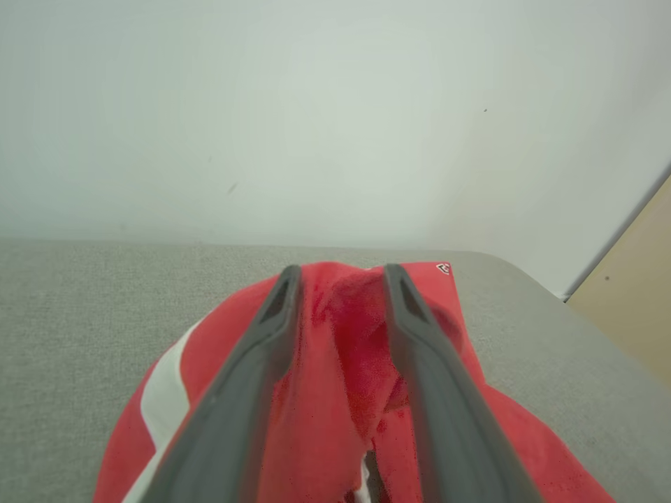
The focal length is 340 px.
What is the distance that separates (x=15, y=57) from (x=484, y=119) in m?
0.625

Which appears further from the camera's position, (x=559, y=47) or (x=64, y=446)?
(x=559, y=47)

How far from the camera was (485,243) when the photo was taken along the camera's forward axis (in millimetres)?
788

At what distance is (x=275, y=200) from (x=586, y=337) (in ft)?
1.569

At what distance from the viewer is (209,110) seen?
40.3cm

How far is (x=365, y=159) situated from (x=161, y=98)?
0.288 m

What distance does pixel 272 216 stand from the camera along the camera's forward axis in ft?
1.692

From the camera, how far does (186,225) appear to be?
46.4cm

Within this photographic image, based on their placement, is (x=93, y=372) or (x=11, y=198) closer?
(x=93, y=372)

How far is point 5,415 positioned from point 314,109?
430 mm

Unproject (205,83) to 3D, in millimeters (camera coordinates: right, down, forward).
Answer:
(-147, -190, 386)

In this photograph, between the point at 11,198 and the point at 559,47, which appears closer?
the point at 11,198

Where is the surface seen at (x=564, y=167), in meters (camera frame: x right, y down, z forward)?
(0.516, -0.190, 0.753)

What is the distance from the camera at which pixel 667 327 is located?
2.921 ft

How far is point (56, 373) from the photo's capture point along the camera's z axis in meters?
0.162

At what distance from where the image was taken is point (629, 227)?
1.022 meters

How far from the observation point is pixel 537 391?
0.294 metres

